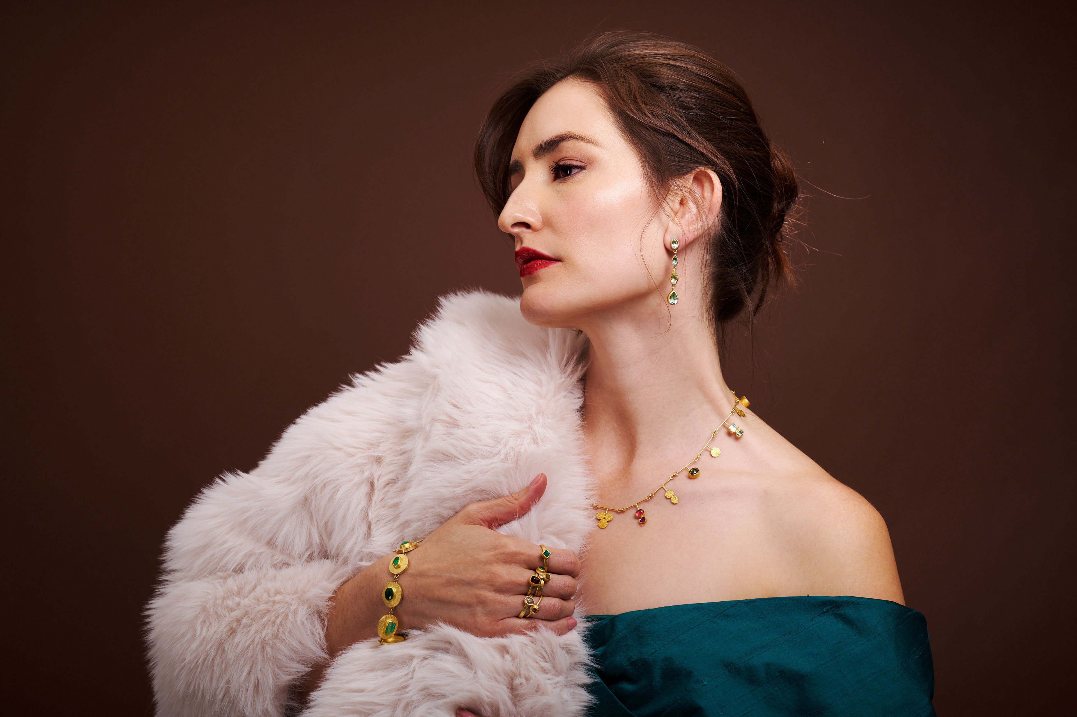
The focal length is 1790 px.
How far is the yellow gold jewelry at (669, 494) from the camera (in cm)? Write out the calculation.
Opposite edges: (598, 525), (750, 404)
Actual size ~ 15.1 cm
Size in pixels = sqrt((750 - 598)**2 + (525 - 404)**2) = 194 px
Distance from the camera = focal length * actual size / size in pixels = 1790 * 15.1 / 194 = 139.3 cm
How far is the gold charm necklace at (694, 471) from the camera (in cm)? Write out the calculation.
Opposite edges: (597, 526), (749, 404)
Actual size ~ 15.2 cm
Size in pixels = sqrt((749 - 597)**2 + (526 - 404)**2) = 195 px
Distance from the camera = focal length * actual size / size in pixels = 1790 * 15.2 / 195 = 139.5 cm
